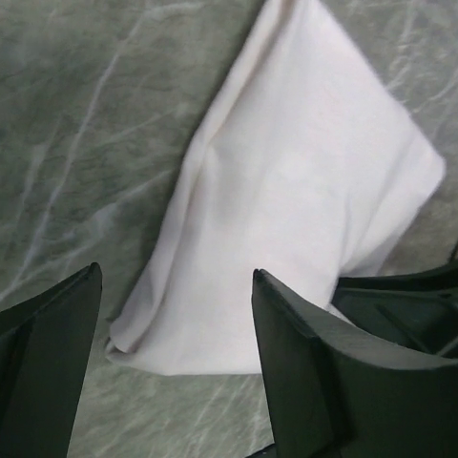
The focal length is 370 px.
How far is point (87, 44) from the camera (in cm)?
14.8
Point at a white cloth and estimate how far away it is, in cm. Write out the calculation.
Location: (309, 171)
Opposite edges: (202, 373), (367, 64)
Size in the image = √((367 − 202)² + (373 − 64)²) = 350 px
Physical size ≈ 22.0 cm
Distance from the camera = focal length × physical size / size in the image = 370 × 22.0 / 350 = 23.3 cm
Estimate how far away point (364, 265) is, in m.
0.338
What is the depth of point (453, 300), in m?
0.259
